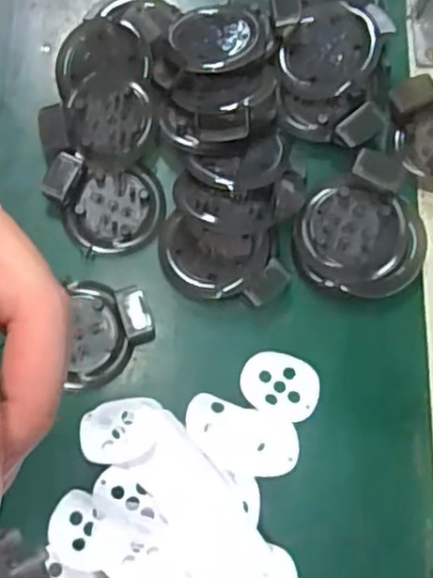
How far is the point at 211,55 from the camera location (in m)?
0.581

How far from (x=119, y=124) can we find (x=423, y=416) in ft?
1.144

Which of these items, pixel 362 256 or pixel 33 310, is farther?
pixel 362 256

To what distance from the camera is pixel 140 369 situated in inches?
21.79

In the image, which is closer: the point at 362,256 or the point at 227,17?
the point at 362,256

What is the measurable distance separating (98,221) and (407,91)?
29.9 cm

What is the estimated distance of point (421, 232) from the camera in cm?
58.3

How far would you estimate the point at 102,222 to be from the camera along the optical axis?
0.576 meters

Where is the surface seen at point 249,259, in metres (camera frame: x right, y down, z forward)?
(0.026, -0.024, 0.556)

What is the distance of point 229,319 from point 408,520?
0.206 m

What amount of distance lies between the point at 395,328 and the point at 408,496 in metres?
0.131

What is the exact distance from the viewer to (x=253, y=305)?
0.570 metres

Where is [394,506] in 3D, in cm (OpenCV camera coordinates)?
(13.7, 16.9, 55.0)

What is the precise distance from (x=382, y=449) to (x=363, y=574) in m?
0.095

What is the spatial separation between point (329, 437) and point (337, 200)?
196 mm

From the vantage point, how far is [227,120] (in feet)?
1.885

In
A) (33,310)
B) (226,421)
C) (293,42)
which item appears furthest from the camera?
(293,42)

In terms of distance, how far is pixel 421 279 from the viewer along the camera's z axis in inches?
22.27

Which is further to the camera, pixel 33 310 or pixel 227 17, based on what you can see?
pixel 227 17

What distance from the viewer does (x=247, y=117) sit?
1.867 feet

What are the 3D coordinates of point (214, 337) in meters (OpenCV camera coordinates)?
(-0.002, 0.040, 0.567)

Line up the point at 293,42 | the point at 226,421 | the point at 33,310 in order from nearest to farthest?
the point at 33,310 < the point at 226,421 < the point at 293,42

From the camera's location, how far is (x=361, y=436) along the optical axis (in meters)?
0.566
